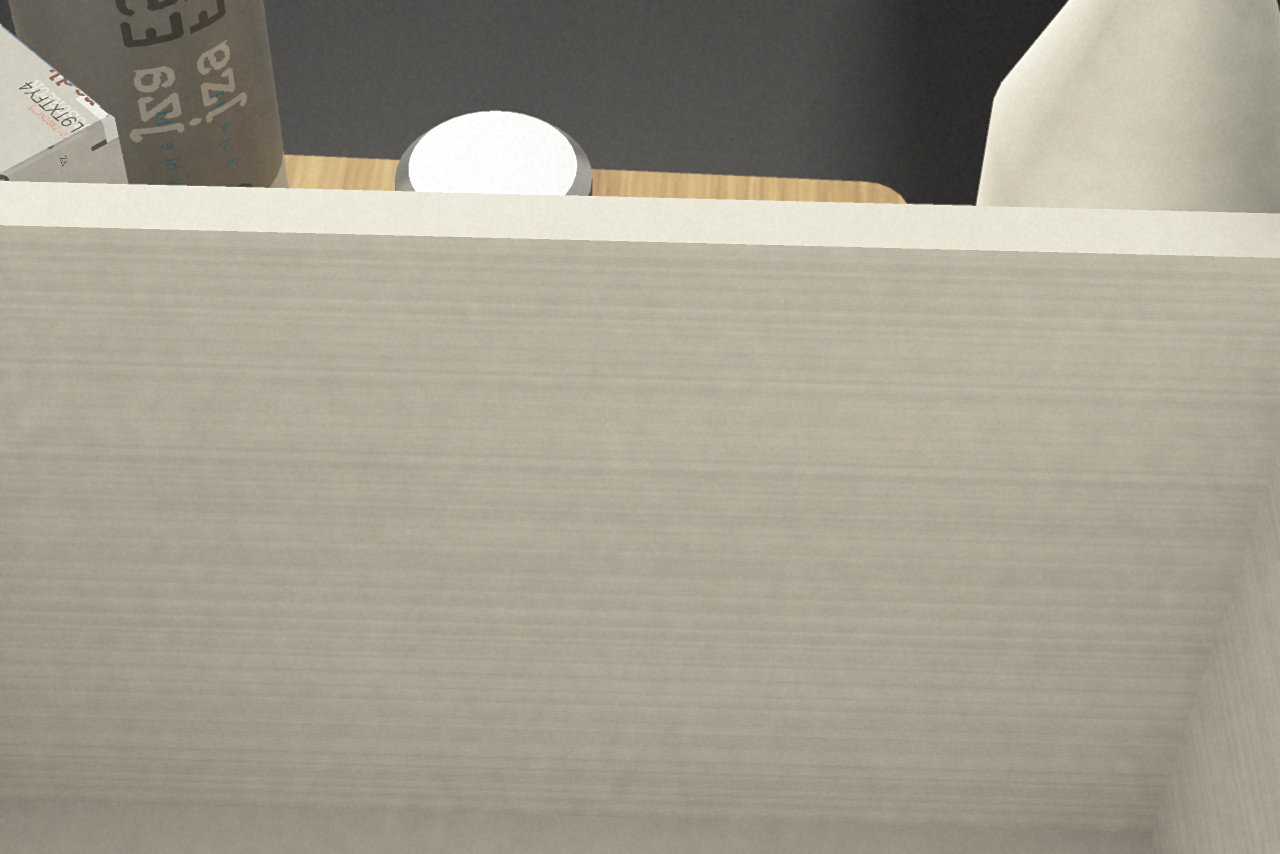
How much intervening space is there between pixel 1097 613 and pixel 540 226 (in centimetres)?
17.9

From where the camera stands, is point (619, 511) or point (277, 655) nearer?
point (619, 511)

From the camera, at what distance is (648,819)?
2.033ft

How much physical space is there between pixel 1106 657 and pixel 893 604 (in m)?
0.058

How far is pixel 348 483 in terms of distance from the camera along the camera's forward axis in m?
0.517

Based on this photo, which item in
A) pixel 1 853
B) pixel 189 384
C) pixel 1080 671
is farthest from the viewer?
pixel 1 853

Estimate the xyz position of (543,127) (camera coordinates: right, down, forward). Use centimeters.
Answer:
(-2.6, -8.2, 61.3)

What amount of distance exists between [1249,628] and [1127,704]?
6.0 cm

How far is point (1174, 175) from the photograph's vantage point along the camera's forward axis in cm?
50.4

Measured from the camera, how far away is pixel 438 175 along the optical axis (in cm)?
60.0

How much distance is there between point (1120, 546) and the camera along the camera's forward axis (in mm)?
527

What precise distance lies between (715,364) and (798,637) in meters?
0.100

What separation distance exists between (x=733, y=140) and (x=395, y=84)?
316 mm

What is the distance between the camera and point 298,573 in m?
0.543

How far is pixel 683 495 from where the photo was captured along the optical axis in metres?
0.518

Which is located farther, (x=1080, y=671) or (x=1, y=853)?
(x=1, y=853)

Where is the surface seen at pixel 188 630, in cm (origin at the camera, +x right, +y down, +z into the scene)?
(-11.2, 5.1, 56.1)

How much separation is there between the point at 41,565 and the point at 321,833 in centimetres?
12.1

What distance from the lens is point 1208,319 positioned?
471mm

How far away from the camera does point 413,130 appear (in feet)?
6.613

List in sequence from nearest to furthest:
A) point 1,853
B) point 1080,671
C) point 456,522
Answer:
point 456,522, point 1080,671, point 1,853

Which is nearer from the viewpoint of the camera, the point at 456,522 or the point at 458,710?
the point at 456,522

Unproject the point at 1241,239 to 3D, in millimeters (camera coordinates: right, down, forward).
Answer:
(123, -38, 461)
